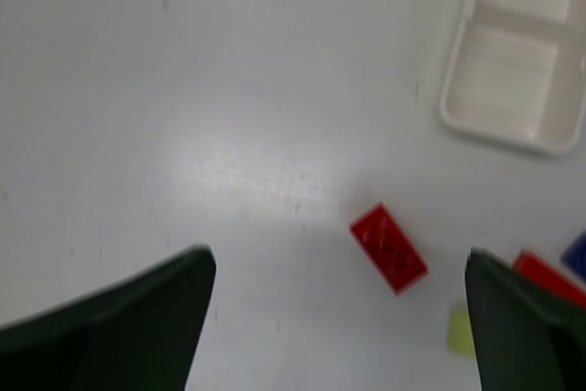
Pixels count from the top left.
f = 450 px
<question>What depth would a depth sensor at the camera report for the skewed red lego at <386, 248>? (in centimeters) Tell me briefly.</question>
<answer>Its depth is about 34.6 centimetres.</answer>
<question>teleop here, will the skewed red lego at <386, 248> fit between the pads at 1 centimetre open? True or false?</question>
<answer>False</answer>
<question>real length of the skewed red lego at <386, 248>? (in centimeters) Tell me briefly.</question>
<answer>Around 6.3 centimetres long.</answer>
